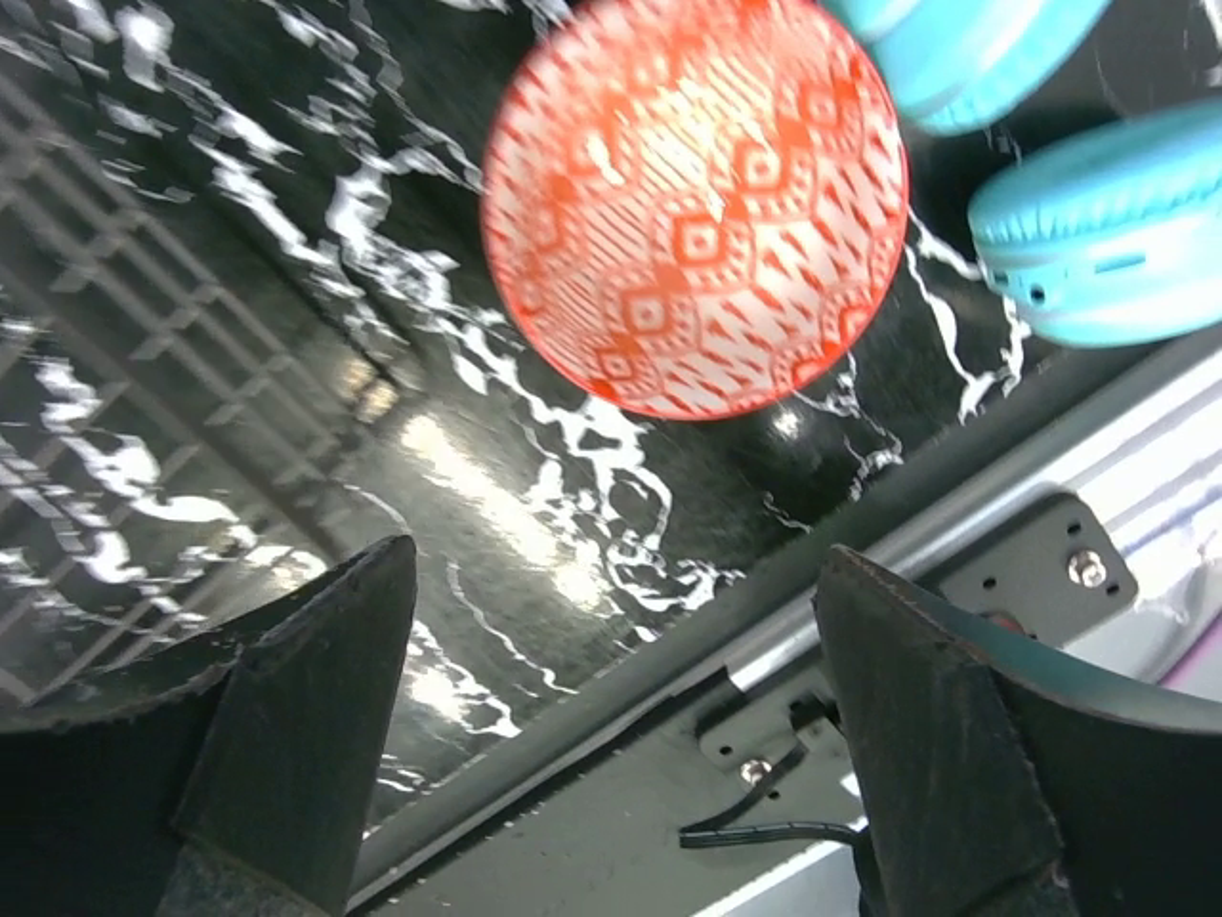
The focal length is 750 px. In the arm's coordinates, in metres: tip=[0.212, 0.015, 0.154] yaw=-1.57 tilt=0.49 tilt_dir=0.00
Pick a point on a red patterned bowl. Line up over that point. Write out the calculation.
Red patterned bowl: at (697, 170)
Spot straight below the gripper: (612, 374)
Gap right in the image ≈ 0.028 m
Gap up in the image ≈ 0.072 m
Image right, in the arm's axes = (cos(yaw), sin(yaw)) = (cos(-1.57), sin(-1.57)) = (0.001, -1.000)
Image up, in the arm's axes = (-sin(yaw), cos(yaw)) = (1.000, 0.001)
Move = gap right · image right + gap up · image up = 0.028 · (0.001, -1.000) + 0.072 · (1.000, 0.001) = (0.072, -0.028) m
New position = tip + move = (0.212, 0.015) + (0.072, -0.028) = (0.284, -0.013) m
Distance to move = √(0.072² + (-0.028)²) = 0.077 m
Lined up before the move (within 0.02 m)? 0.077 ≥ 0.02, so no
